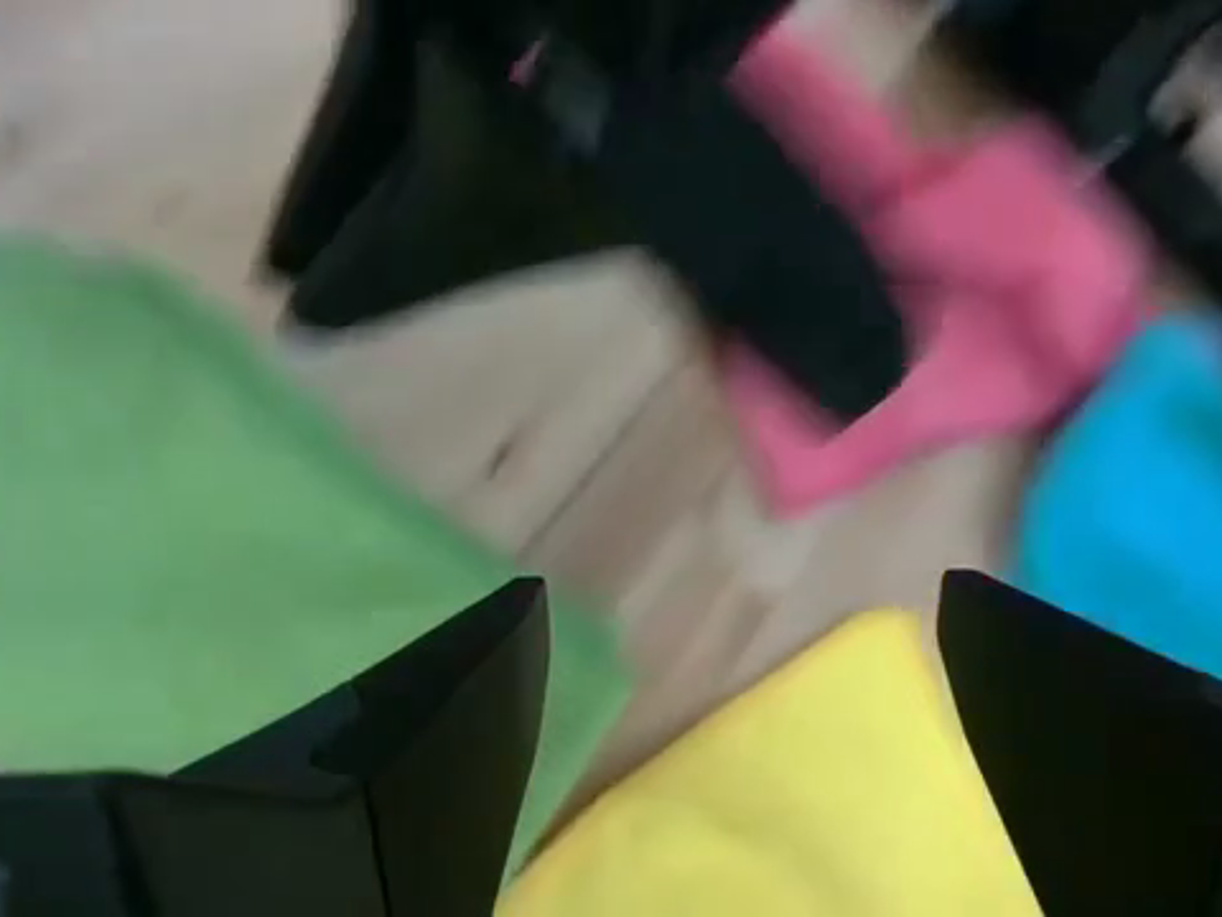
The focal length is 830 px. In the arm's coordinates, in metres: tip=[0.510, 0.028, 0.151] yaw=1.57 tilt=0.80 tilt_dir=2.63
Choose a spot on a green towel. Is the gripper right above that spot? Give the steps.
Green towel: pixel (138, 561)
Spot straight below the gripper: (475, 684)
Offset right in the image: about -0.086 m
Offset up in the image: about 0.025 m
Image right, in the arm's axes = (cos(yaw), sin(yaw)) = (cos(1.57), sin(1.57)) = (0.001, 1.000)
Image up, in the arm's axes = (-sin(yaw), cos(yaw)) = (-1.000, 0.001)
Move = offset right * image right + offset up * image up = -0.086 * (0.001, 1.000) + 0.025 * (-1.000, 0.001) = (-0.025, -0.086) m
Target = tip + move = (0.510, 0.028) + (-0.025, -0.086) = (0.485, -0.058) m
Distance to move = sqrt((-0.025)^2 + (-0.086)^2) = 0.090 m
Lined up (within 0.02 m)? 0.090 >= 0.02, so no
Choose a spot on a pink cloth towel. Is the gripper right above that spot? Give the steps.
Pink cloth towel: pixel (999, 233)
Spot straight below the gripper: (475, 684)
Offset right in the image: about 0.189 m
Offset up in the image: about 0.178 m
Image right, in the arm's axes = (cos(yaw), sin(yaw)) = (cos(1.57), sin(1.57)) = (0.001, 1.000)
Image up, in the arm's axes = (-sin(yaw), cos(yaw)) = (-1.000, 0.001)
Move = offset right * image right + offset up * image up = 0.189 * (0.001, 1.000) + 0.178 * (-1.000, 0.001) = (-0.178, 0.189) m
Target = tip + move = (0.510, 0.028) + (-0.178, 0.189) = (0.332, 0.217) m
Distance to move = sqrt((-0.178)^2 + 0.189^2) = 0.260 m
Lined up (within 0.02 m)? 0.260 >= 0.02, so no
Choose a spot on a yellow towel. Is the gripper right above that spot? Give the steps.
Yellow towel: pixel (813, 811)
Spot straight below the gripper: (475, 684)
Offset right in the image: about 0.110 m
Offset up in the image: about -0.037 m
Image right, in the arm's axes = (cos(yaw), sin(yaw)) = (cos(1.57), sin(1.57)) = (0.001, 1.000)
Image up, in the arm's axes = (-sin(yaw), cos(yaw)) = (-1.000, 0.001)
Move = offset right * image right + offset up * image up = 0.110 * (0.001, 1.000) + (-0.037) * (-1.000, 0.001) = (0.037, 0.110) m
Target = tip + move = (0.510, 0.028) + (0.037, 0.110) = (0.547, 0.138) m
Distance to move = sqrt(0.037^2 + 0.110^2) = 0.116 m
Lined up (within 0.02 m)? 0.116 >= 0.02, so no
